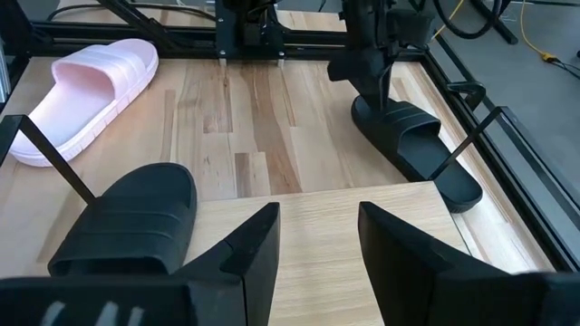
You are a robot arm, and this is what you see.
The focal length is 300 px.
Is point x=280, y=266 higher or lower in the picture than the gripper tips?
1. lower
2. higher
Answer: 1
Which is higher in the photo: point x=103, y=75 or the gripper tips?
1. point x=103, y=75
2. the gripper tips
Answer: 1
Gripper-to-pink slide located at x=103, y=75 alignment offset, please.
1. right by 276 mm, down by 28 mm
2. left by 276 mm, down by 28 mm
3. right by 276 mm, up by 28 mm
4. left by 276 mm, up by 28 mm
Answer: 4
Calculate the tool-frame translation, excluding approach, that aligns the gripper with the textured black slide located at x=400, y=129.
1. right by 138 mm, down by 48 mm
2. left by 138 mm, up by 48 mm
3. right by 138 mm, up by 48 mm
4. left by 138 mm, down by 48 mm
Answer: 1
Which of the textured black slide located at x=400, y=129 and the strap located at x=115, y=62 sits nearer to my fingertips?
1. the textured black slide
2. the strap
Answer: 1
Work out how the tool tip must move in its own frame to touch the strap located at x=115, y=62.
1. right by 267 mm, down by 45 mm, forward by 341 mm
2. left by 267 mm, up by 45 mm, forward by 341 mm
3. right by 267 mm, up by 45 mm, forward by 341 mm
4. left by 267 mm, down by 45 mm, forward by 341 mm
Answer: 2
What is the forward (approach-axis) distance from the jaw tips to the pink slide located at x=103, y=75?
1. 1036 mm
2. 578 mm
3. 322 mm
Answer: 3
